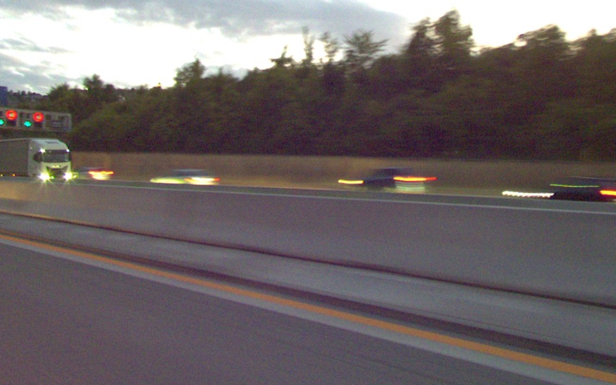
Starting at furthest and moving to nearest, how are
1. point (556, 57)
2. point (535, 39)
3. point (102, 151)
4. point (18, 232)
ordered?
point (102, 151) > point (535, 39) > point (556, 57) > point (18, 232)

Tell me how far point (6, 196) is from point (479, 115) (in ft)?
102

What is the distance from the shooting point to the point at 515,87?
129 ft

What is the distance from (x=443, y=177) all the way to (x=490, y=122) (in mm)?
10250

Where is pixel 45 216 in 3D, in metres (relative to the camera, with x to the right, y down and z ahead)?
(-5.96, 0.52, 12.31)

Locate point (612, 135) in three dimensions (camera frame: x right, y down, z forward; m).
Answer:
(17.48, -3.22, 31.44)

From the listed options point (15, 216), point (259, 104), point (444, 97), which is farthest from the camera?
point (259, 104)

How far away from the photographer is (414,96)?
1703 inches

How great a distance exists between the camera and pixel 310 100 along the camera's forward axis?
4961cm

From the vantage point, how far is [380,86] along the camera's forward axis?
4930 cm

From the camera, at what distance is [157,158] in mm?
58428

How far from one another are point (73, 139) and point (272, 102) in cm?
3469

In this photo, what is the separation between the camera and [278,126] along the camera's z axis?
5132cm

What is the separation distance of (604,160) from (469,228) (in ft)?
98.4

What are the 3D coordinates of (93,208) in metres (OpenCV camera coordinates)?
(-4.43, 0.33, 11.21)

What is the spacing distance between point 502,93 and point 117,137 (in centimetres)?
4691

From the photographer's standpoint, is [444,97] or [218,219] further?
[444,97]

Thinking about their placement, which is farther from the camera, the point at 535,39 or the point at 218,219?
the point at 535,39

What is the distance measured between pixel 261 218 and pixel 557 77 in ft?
114

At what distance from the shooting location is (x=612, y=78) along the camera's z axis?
34833 millimetres

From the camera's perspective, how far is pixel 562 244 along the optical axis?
17.7 feet

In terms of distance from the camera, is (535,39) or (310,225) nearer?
(310,225)

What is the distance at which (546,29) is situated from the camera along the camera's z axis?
1772 inches
